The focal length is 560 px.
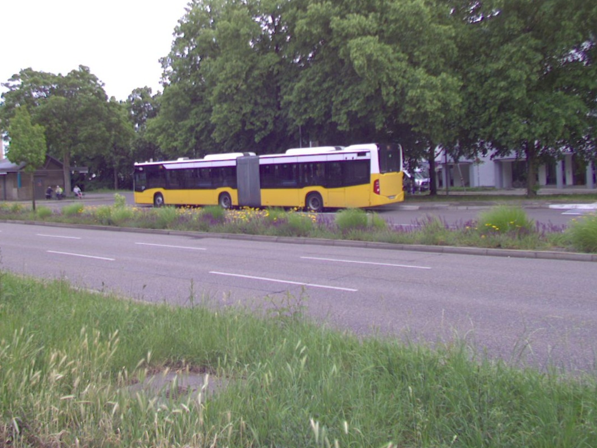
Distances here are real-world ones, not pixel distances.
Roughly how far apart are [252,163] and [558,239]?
17.7 m

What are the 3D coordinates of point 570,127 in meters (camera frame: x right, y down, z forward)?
(13.49, -4.80, 30.31)

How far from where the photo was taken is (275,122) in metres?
34.5

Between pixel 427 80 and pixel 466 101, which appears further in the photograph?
pixel 466 101

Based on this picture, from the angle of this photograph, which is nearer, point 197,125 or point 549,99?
point 549,99

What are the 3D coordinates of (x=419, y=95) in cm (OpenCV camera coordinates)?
(526, -556, 2559)

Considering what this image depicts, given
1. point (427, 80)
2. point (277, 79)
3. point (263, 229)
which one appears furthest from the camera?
point (277, 79)

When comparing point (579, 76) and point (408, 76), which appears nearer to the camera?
point (408, 76)

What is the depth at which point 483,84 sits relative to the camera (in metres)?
29.2

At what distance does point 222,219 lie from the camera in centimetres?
2003

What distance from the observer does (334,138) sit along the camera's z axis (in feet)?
109

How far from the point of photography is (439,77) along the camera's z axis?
2669 cm

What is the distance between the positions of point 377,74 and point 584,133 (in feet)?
37.1

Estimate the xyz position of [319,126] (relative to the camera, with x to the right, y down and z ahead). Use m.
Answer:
(1.21, -5.67, 33.69)

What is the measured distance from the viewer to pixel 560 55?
30176 millimetres

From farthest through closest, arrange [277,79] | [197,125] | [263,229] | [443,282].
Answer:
1. [197,125]
2. [277,79]
3. [263,229]
4. [443,282]

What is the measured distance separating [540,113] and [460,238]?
53.7ft

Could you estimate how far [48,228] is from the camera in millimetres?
24145

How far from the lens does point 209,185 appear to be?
31376 mm

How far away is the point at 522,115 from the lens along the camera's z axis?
95.3 ft

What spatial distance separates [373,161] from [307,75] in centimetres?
678

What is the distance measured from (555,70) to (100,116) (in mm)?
35624

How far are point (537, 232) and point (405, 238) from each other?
2.94 meters
